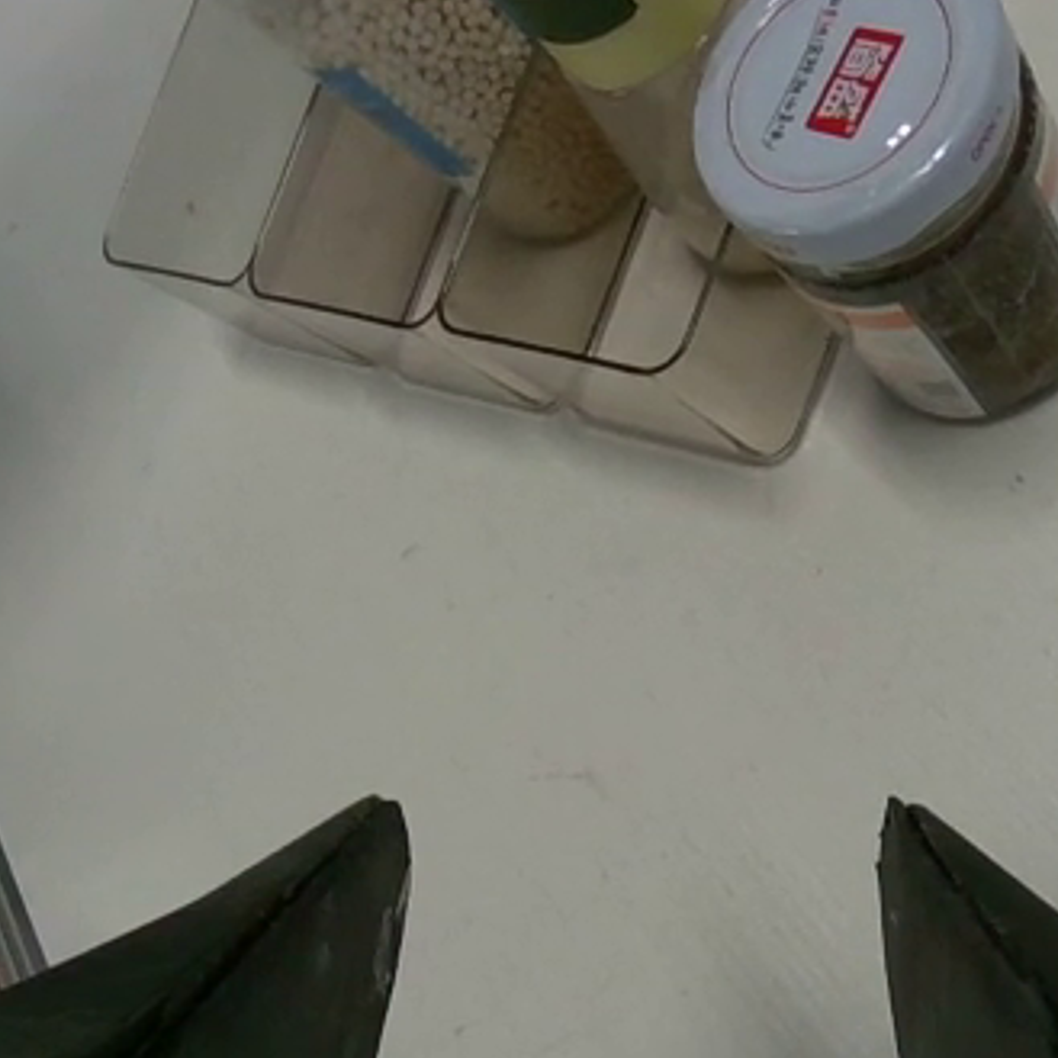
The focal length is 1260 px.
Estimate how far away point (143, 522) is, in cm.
46.0
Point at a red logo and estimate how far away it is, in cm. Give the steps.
Location: (869, 53)
Endpoints: (830, 132), (882, 28)
Apparent size = sqrt((882 - 830)**2 + (132 - 28)**2) = 116 px
True size ~ 2.0 cm
Distance from the camera = focal length * true size / apparent size = 1260 * 2.0 / 116 = 21.7 cm
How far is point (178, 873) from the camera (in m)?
0.415
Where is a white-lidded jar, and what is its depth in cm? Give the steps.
Location: (876, 139)
Endpoints: (768, 248), (1051, 117)
Apparent size = sqrt((1051 - 768)**2 + (248 - 117)**2) = 312 px
True size ~ 5.8 cm
Distance from the camera = focal length * true size / apparent size = 1260 * 5.8 / 312 = 23.4 cm
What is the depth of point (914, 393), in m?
0.293
